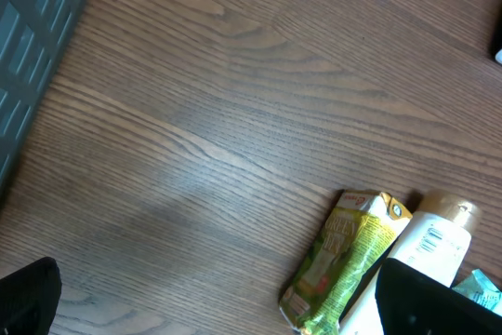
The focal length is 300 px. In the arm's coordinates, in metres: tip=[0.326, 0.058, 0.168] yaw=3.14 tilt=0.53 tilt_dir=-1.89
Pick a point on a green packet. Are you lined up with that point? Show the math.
Green packet: at (370, 217)
Spot straight below the gripper: (175, 214)
Offset right in the image ≈ 0.153 m
Offset up in the image ≈ 0.002 m
Image right, in the arm's axes = (cos(yaw), sin(yaw)) = (cos(3.14), sin(3.14)) = (-1.000, 0.002)
Image up, in the arm's axes = (-sin(yaw), cos(yaw)) = (-0.002, -1.000)
Move = offset right × image right + offset up × image up = 0.153 × (-1.000, 0.002) + 0.002 × (-0.002, -1.000) = (-0.153, -0.002) m
Goal = tip + move = (0.326, 0.058) + (-0.153, -0.002) = (0.173, 0.056) m
Length of the move = √((-0.153)² + (-0.002)²) = 0.153 m
Lined up (within 0.02 m)? 0.153 ≥ 0.02, so no
